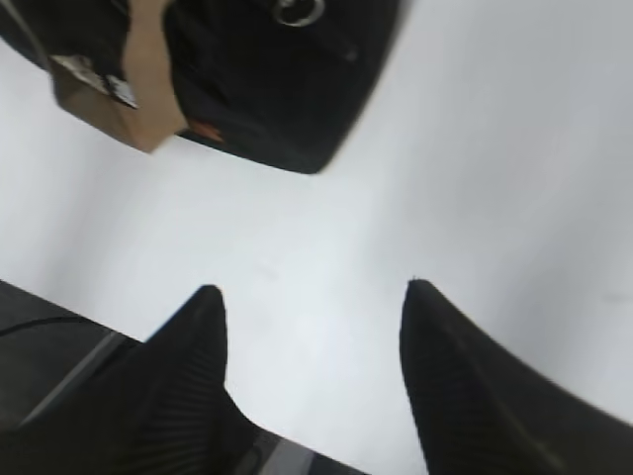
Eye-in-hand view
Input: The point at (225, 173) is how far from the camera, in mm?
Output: I'd say 392 mm.
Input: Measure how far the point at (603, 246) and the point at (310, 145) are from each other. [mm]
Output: ~215 mm
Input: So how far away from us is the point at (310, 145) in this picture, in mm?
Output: 353 mm from the camera.
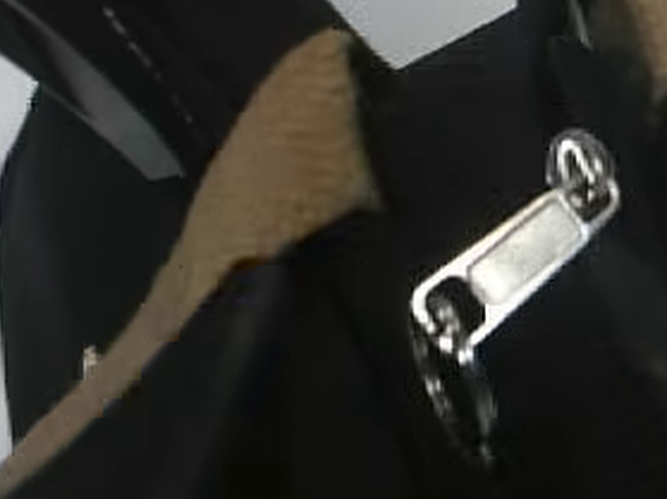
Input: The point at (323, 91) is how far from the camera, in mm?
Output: I'd say 134 mm.
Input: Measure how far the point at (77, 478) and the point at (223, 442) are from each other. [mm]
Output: ~11 mm
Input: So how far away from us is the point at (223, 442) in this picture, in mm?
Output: 89 mm from the camera.
